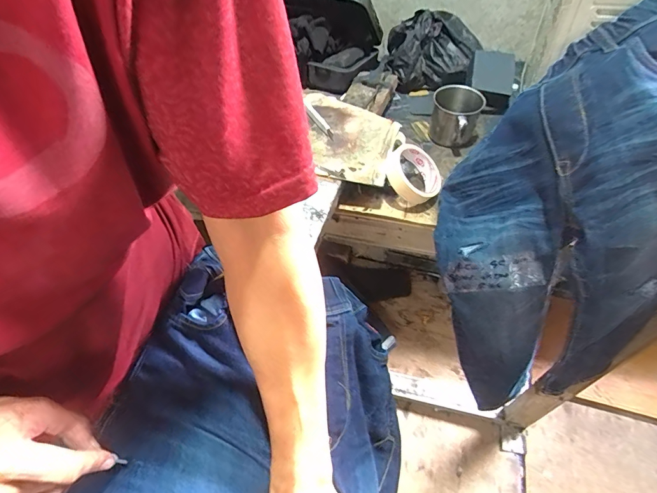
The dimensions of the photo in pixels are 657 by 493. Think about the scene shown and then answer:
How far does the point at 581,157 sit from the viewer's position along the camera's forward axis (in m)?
0.400

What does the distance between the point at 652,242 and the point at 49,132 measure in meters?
0.541

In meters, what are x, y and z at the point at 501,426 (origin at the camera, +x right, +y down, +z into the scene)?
(0.527, 0.547, 1.132)

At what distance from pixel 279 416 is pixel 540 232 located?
14.33 inches

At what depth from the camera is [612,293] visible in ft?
1.476

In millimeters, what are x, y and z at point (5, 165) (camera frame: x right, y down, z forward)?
(-156, -39, 180)

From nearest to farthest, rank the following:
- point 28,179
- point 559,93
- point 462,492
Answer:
point 28,179 → point 559,93 → point 462,492

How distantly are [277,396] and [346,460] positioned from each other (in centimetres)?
15.3

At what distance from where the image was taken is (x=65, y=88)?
17.5 cm

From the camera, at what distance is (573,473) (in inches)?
41.46

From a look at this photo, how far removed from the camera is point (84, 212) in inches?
8.94

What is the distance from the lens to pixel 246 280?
11.34 inches

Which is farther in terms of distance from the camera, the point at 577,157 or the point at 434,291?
the point at 434,291

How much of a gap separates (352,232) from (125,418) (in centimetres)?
41.1

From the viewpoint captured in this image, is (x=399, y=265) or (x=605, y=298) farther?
(x=399, y=265)

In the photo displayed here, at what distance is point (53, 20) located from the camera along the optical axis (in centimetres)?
15.8

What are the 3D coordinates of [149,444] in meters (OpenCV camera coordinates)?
(-0.168, 0.187, 0.351)

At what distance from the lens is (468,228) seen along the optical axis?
1.683ft

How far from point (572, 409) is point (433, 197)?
0.998m

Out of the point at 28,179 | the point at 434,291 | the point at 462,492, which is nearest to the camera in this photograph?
the point at 28,179

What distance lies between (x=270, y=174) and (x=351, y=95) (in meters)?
0.530

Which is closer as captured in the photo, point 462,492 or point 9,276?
point 9,276

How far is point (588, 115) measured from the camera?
40.1cm
